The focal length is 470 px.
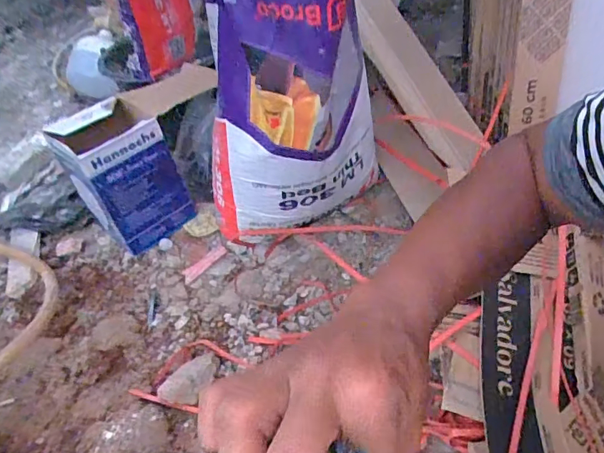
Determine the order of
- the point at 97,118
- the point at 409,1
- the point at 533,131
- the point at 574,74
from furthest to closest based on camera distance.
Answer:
the point at 409,1
the point at 97,118
the point at 574,74
the point at 533,131

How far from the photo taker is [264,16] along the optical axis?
21.70 inches

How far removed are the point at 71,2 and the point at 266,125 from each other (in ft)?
4.602

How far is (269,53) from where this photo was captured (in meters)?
0.581

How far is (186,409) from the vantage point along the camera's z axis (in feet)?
2.197

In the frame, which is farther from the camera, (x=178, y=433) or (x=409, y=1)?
(x=409, y=1)

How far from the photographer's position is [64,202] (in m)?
1.024

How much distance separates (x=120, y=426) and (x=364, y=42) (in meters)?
0.799

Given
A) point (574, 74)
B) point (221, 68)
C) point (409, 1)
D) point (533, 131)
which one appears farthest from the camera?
point (409, 1)

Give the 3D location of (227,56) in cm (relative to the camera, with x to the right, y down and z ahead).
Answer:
(-9.7, -22.4, 62.5)

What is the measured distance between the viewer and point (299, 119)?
627mm

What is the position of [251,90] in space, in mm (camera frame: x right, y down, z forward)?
(-66, -179, 619)

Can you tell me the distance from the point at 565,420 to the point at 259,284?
49.1 centimetres

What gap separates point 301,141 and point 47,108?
985 millimetres

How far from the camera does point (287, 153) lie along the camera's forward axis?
67.2 cm

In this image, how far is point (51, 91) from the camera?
4.546ft

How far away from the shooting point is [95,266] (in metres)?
0.895

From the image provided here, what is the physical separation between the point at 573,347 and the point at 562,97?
0.417 meters

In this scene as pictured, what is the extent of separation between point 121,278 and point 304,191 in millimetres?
380

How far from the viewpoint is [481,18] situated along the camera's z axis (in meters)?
0.927

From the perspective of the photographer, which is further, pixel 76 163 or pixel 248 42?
pixel 76 163

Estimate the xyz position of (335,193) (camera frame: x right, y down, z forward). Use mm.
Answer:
(59, -57, 809)

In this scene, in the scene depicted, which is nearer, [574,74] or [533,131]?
[533,131]
